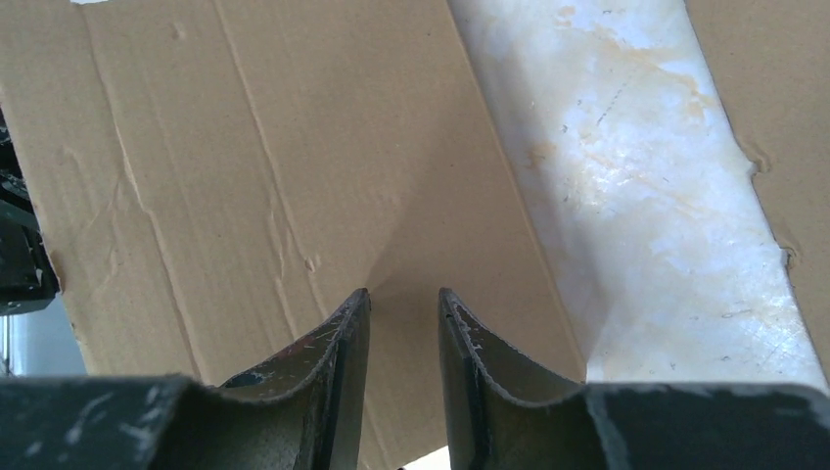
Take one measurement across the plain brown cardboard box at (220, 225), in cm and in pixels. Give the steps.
True span ≈ 16.6 cm
Opposite edges: (62, 286), (490, 123)
Span in the image = √((490 - 62)² + (286 - 123)²) = 458 px
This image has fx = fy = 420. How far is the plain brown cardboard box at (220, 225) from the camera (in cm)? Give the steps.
Distance = focal length · true span / span in the image = 420 · 16.6 / 458 = 15.2 cm
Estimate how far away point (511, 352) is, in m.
0.090
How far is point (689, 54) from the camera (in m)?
0.155
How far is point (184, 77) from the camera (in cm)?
15.5
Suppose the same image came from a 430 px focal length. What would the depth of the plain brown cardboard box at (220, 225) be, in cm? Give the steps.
Distance = focal length · true span / span in the image = 430 · 16.6 / 458 = 15.6 cm
